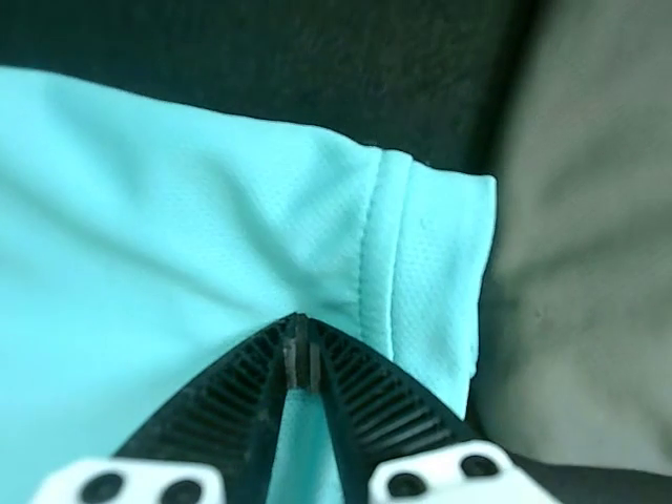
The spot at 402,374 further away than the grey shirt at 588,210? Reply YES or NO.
NO
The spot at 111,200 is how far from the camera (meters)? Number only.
0.117
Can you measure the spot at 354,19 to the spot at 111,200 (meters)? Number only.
0.076
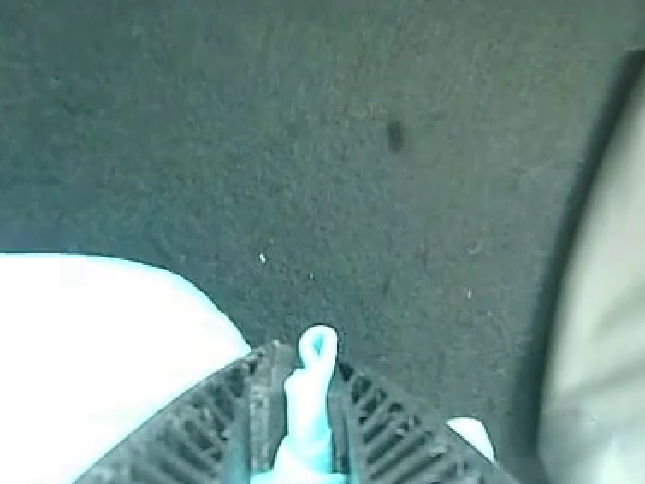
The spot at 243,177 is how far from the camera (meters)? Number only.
0.265
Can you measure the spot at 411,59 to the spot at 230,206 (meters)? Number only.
0.080
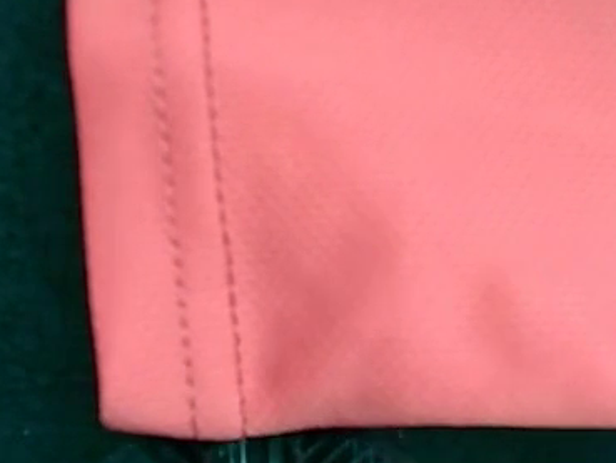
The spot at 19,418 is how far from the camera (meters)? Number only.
0.116
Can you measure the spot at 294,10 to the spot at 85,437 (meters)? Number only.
0.071
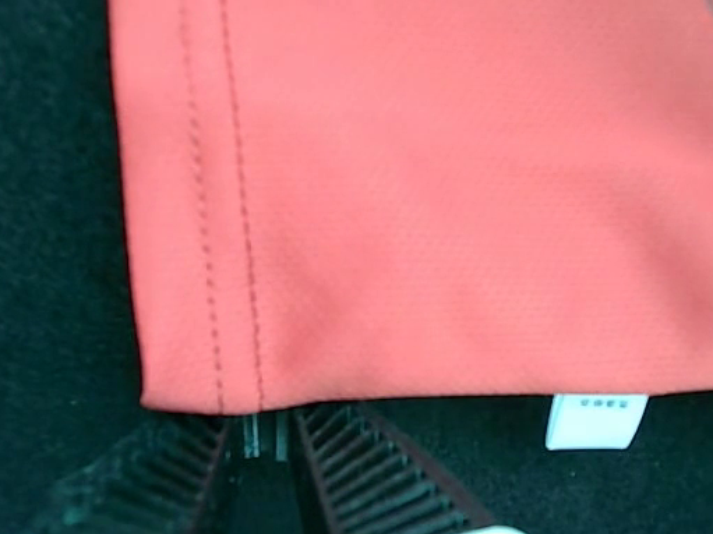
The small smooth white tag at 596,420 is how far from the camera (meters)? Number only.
0.118
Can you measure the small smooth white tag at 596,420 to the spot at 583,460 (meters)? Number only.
0.013
